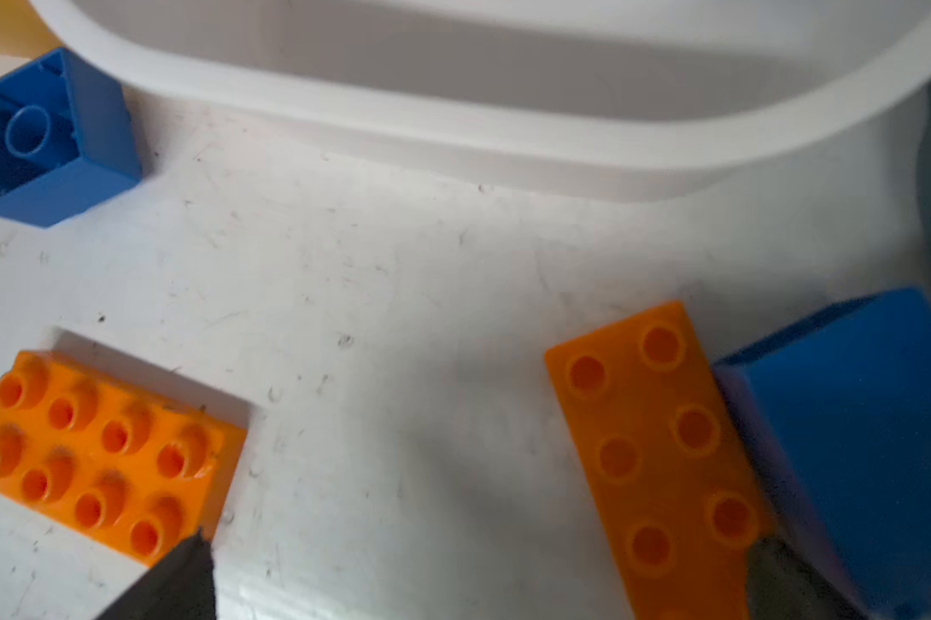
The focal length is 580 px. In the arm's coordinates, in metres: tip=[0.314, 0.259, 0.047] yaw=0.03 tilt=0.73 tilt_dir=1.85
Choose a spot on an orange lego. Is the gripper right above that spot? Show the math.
Orange lego: pixel (664, 463)
Where the gripper would land: (510, 515)
Offset right in the picture ≈ 0.032 m
Offset up in the picture ≈ 0.012 m
Picture right, in the arm's axes = (cos(yaw), sin(yaw)) = (cos(0.03), sin(0.03)) = (1.000, 0.030)
Picture up, in the arm's axes = (-sin(yaw), cos(yaw)) = (-0.030, 1.000)
Move = offset right * picture right + offset up * picture up = 0.032 * (1.000, 0.030) + 0.012 * (-0.030, 1.000) = (0.032, 0.013) m
Target = tip + move = (0.314, 0.259) + (0.032, 0.013) = (0.346, 0.272) m
Length of the move = sqrt(0.032^2 + 0.013^2) = 0.035 m
Lined up (within 0.02 m)? 0.035 >= 0.02, so no
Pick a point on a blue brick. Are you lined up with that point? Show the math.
Blue brick: pixel (49, 121)
Where the gripper would land: (510, 515)
Offset right in the picture ≈ -0.112 m
Offset up in the picture ≈ 0.087 m
Picture right, in the arm's axes = (cos(yaw), sin(yaw)) = (cos(0.03), sin(0.03)) = (1.000, 0.030)
Picture up, in the arm's axes = (-sin(yaw), cos(yaw)) = (-0.030, 1.000)
Move = offset right * picture right + offset up * picture up = -0.112 * (1.000, 0.030) + 0.087 * (-0.030, 1.000) = (-0.115, 0.084) m
Target = tip + move = (0.314, 0.259) + (-0.115, 0.084) = (0.199, 0.343) m
Length of the move = sqrt((-0.115)^2 + 0.084^2) = 0.142 m
Lined up (within 0.02 m)? 0.142 >= 0.02, so no
